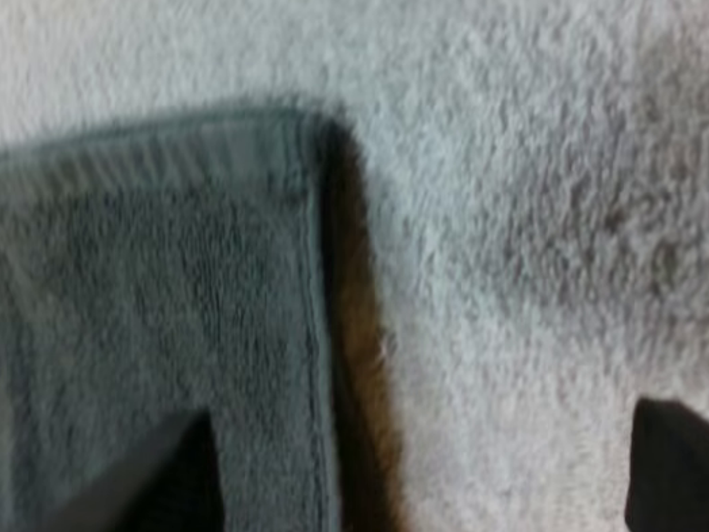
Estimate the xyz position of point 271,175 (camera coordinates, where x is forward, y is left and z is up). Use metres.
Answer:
(0.218, 0.022, 0.024)

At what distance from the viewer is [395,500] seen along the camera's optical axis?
21.0 centimetres

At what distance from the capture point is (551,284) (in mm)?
173

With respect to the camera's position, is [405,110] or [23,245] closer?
[405,110]

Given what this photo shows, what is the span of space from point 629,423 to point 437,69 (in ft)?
0.28

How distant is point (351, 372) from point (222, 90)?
3.34 inches

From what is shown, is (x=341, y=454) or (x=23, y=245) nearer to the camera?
(x=341, y=454)

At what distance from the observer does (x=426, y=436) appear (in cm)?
20.0

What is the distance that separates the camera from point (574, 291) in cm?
16.9

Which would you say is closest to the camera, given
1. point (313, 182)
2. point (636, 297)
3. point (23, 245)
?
point (636, 297)

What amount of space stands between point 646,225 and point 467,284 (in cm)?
4.3

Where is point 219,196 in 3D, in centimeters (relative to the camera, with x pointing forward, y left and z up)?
(23.2, 3.7, 1.9)

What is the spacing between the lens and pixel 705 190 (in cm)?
15.0

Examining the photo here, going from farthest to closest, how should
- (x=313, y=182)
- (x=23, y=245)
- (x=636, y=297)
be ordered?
(x=23, y=245), (x=313, y=182), (x=636, y=297)

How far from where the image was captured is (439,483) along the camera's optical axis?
200 mm

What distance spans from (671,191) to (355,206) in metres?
0.08

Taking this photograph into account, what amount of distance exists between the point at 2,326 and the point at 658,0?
26.9 centimetres

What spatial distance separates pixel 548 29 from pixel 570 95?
0.047ft

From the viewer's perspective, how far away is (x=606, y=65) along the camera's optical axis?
0.522 feet

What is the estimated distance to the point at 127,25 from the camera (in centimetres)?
24.9

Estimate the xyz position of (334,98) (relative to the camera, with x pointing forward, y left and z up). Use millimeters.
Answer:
(203, 5, 41)

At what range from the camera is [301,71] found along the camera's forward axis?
20.9 centimetres

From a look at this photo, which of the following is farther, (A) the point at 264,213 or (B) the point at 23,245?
(B) the point at 23,245
